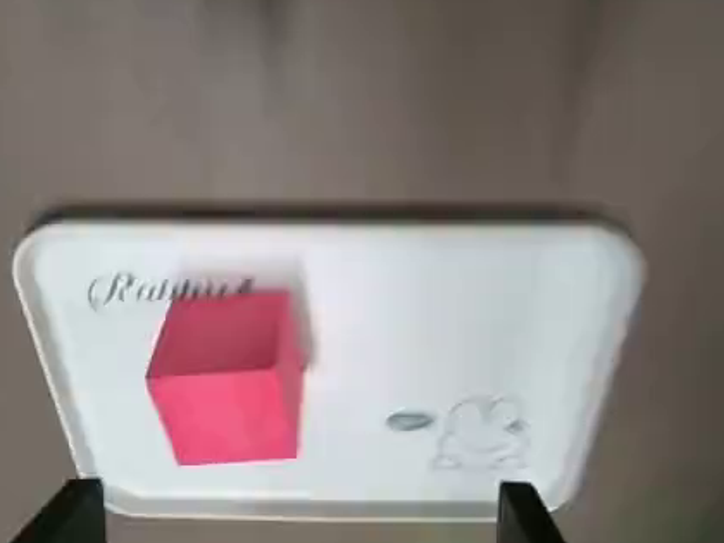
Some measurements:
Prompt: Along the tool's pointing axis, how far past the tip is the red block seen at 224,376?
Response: Along where the gripper points, the separation between its tips and the red block seen at 224,376 is 14.3 cm.

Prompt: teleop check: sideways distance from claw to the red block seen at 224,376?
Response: The off-center distance of the red block seen at 224,376 from the gripper centerline is 4.6 cm left.

